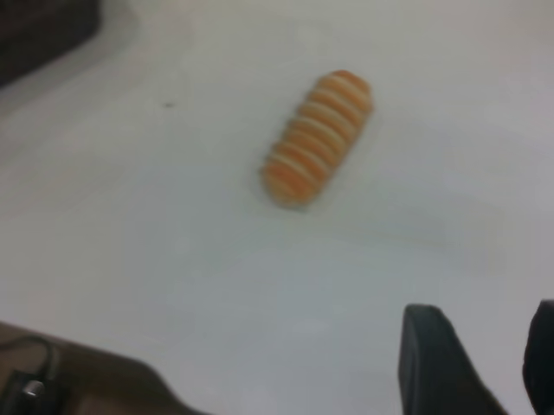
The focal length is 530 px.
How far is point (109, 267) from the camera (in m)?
0.461
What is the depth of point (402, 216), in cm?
47.7
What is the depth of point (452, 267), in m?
0.457
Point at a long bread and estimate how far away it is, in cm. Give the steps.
Position in the image: (318, 139)
Edges: (289, 121), (345, 157)
Apparent size = √((345 - 289)² + (157 - 121)²) = 67 px
True size ≈ 6.0 cm
Distance = focal length × true size / apparent size = 530 × 6.0 / 67 = 47.5 cm
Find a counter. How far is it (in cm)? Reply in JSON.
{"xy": [217, 260], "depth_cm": 46.2}
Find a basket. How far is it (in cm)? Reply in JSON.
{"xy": [43, 29], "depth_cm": 50.9}
